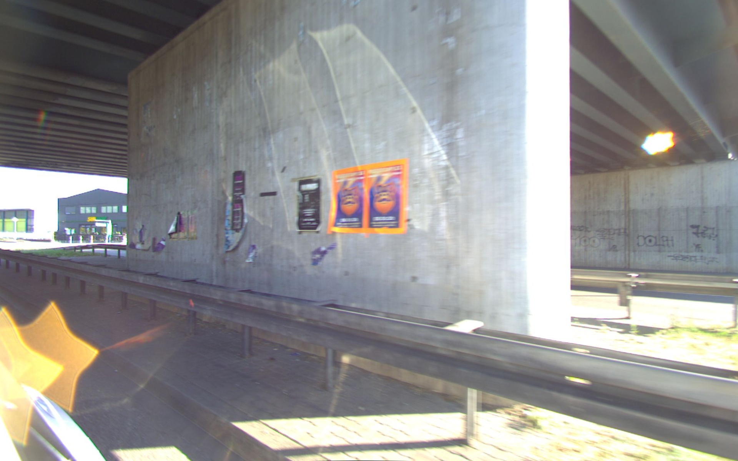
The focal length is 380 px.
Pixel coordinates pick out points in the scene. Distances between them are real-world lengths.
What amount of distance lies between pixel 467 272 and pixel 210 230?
412 cm

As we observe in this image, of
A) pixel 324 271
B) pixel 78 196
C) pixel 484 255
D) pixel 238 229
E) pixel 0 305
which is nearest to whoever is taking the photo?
pixel 484 255

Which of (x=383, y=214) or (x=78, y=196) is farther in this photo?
(x=78, y=196)

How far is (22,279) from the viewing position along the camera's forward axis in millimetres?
12082

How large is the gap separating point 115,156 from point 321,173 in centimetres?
1745

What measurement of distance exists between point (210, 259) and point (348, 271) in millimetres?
2793

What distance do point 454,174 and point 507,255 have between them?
2.52 feet

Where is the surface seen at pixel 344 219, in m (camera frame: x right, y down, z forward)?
(-0.19, -0.09, 3.97)

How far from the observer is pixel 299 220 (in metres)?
4.44

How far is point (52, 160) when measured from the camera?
1854cm

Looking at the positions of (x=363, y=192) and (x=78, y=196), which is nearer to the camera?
(x=363, y=192)

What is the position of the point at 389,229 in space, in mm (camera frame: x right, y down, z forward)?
(242, 3, 3583)

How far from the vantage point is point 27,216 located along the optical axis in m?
72.8

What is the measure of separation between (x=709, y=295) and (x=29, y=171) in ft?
93.8

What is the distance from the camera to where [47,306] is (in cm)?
747

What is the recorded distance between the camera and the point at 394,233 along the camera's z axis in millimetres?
3538

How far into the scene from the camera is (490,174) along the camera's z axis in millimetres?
2986

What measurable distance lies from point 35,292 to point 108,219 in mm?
61297

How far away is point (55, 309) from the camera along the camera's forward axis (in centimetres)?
711

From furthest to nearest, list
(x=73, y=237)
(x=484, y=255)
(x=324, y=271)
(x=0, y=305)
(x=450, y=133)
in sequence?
(x=73, y=237), (x=0, y=305), (x=324, y=271), (x=450, y=133), (x=484, y=255)

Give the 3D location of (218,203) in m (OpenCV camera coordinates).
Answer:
(-2.16, -0.37, 5.70)

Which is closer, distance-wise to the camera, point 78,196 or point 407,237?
point 407,237

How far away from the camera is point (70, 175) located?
22.7 m
